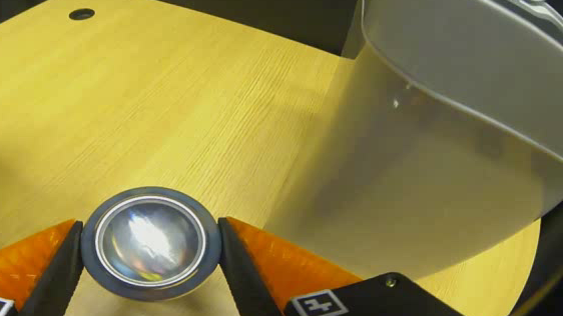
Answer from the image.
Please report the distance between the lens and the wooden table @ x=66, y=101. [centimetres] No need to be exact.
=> roughly 32 cm
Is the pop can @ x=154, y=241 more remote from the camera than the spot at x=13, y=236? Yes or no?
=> no
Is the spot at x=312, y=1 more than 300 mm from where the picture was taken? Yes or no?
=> yes
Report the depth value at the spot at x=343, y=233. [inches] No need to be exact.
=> roughly 9 in
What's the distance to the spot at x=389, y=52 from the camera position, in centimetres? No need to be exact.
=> roughly 12 cm
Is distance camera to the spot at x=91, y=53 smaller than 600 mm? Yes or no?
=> yes
